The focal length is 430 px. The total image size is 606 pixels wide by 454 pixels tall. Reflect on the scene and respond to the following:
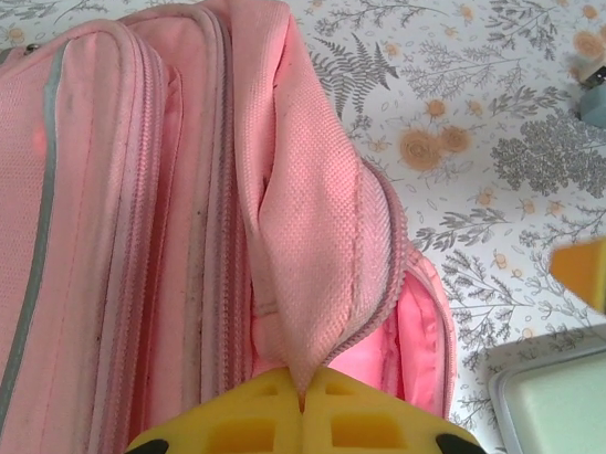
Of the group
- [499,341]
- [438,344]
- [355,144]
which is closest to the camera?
[438,344]

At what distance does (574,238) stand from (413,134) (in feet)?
0.616

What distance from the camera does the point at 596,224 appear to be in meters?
0.435

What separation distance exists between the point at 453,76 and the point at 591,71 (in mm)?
158

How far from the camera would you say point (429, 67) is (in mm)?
465

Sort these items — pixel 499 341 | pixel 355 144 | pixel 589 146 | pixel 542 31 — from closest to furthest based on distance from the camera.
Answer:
pixel 499 341
pixel 355 144
pixel 589 146
pixel 542 31

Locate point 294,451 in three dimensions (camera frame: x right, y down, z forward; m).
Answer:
(-0.001, 0.032, 0.061)

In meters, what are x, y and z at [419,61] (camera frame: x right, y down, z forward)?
(0.125, -0.178, 0.466)

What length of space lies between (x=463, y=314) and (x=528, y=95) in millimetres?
264

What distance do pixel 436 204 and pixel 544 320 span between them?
0.465 ft

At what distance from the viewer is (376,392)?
7.8cm

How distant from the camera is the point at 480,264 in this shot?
397mm

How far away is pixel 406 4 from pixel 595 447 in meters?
0.461

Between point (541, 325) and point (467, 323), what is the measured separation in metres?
0.072

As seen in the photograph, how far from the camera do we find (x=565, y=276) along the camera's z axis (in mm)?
211

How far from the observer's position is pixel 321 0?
471mm

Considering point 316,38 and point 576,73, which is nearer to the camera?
point 316,38

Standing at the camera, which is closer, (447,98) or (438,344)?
(438,344)

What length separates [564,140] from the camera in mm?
464

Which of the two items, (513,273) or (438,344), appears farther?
(513,273)

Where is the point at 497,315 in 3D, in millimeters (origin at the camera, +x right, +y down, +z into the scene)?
(172, 78, 383)

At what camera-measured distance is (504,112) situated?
18.22 inches

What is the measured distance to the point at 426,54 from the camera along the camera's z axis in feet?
1.545
